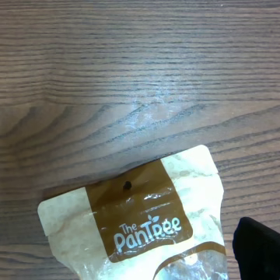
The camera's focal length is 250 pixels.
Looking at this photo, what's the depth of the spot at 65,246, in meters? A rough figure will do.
0.20 m

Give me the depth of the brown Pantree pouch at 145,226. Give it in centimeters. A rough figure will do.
20 cm

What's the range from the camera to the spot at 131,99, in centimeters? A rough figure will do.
22 cm

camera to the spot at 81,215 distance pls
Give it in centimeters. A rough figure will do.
20 cm

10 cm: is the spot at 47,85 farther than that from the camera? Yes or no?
Yes

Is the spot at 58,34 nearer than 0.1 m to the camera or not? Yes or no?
No

